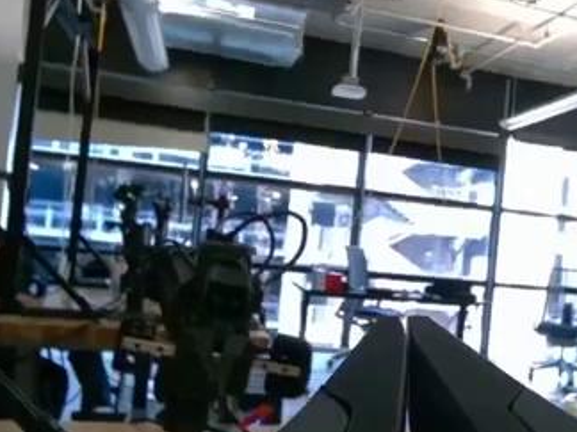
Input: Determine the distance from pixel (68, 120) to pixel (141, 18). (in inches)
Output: around 31 in
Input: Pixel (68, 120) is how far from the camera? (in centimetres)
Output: around 391 cm
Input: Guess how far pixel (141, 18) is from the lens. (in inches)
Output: around 153 in
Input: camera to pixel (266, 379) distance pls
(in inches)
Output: around 23 in
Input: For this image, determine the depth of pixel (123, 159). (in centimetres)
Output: around 461 cm
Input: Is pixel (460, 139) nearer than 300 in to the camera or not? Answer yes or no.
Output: yes
